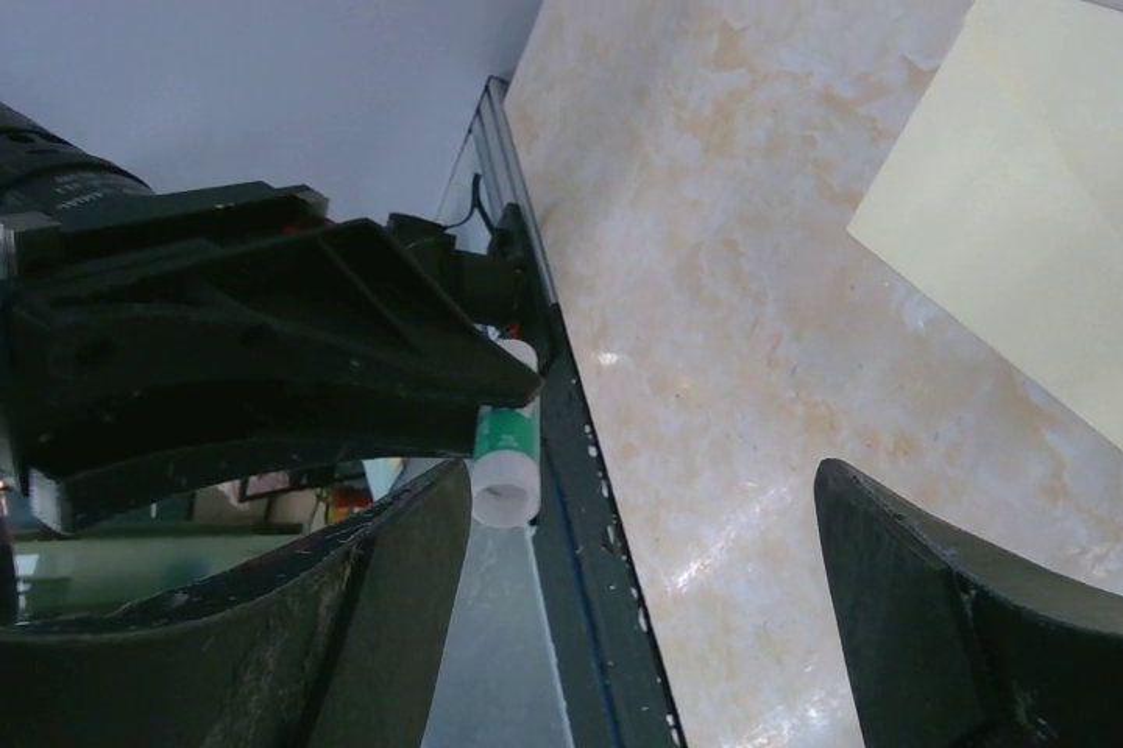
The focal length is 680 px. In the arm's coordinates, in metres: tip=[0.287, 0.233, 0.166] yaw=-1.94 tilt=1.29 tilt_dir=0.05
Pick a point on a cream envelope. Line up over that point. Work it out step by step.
Cream envelope: pixel (1091, 206)
Going straight down, the gripper lands at: (1005, 490)
Offset right in the picture ≈ 0.041 m
Offset up in the picture ≈ 0.092 m
Picture right, in the arm's axes = (cos(yaw), sin(yaw)) = (cos(-1.94), sin(-1.94)) = (-0.361, -0.933)
Picture up, in the arm's axes = (-sin(yaw), cos(yaw)) = (0.933, -0.361)
Move = offset right · picture right + offset up · picture up = 0.041 · (-0.361, -0.933) + 0.092 · (0.933, -0.361) = (0.071, -0.071) m
Goal = tip + move = (0.287, 0.233) + (0.071, -0.071) = (0.358, 0.162) m
Length of the move = √(0.071² + (-0.071)²) = 0.100 m
Lined up already (within 0.02 m)? 0.100 ≥ 0.02, so no
